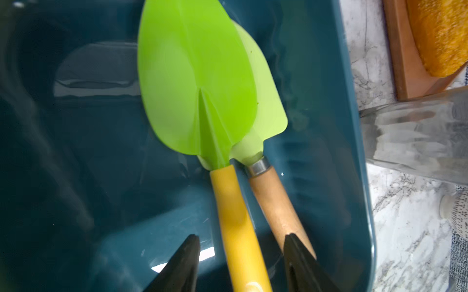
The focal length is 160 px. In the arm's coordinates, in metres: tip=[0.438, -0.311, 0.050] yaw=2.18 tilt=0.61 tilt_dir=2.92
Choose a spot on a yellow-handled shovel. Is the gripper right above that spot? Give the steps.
Yellow-handled shovel: at (192, 83)
Spot straight below the gripper: (239, 241)
Offset right in the picture ≈ -0.022 m
Offset up in the picture ≈ 0.085 m
Picture right, in the arm's axes = (cos(yaw), sin(yaw)) = (cos(2.18), sin(2.18)) = (-0.572, 0.820)
Picture up, in the arm's axes = (-sin(yaw), cos(yaw)) = (-0.820, -0.572)
Move = offset right × picture right + offset up × picture up = -0.022 × (-0.572, 0.820) + 0.085 × (-0.820, -0.572) = (-0.057, -0.067) m
Goal = tip + move = (0.438, -0.311) + (-0.057, -0.067) = (0.381, -0.378) m
Length of the move = √((-0.057)² + (-0.067)²) = 0.088 m
Lined up (within 0.02 m)? 0.088 ≥ 0.02, so no
